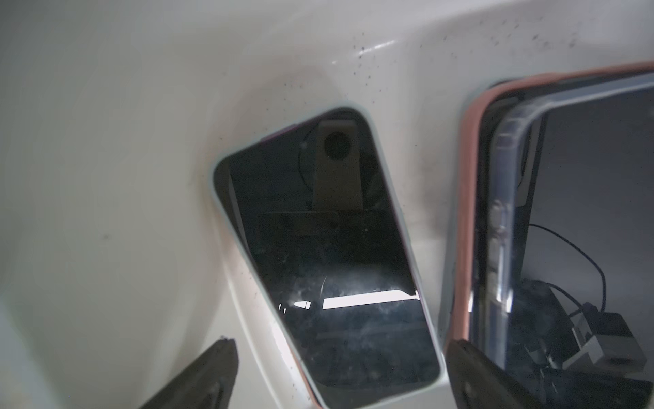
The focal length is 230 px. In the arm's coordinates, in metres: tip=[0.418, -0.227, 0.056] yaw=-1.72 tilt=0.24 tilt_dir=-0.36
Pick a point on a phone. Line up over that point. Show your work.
Phone: pixel (318, 248)
Going straight down, the gripper lands at: (330, 295)
Gap right in the image ≈ -0.006 m
Gap up in the image ≈ 0.026 m
Image right, in the arm's axes = (cos(yaw), sin(yaw)) = (cos(-1.72), sin(-1.72)) = (-0.149, -0.989)
Image up, in the arm's axes = (-sin(yaw), cos(yaw)) = (0.989, -0.149)
Move = gap right × image right + gap up × image up = -0.006 × (-0.149, -0.989) + 0.026 × (0.989, -0.149) = (0.027, 0.002) m
New position = tip + move = (0.418, -0.227) + (0.027, 0.002) = (0.445, -0.225) m
Distance to move = √(0.027² + 0.002²) = 0.027 m
Lined up before moving (within 0.02 m)? 0.027 ≥ 0.02, so no
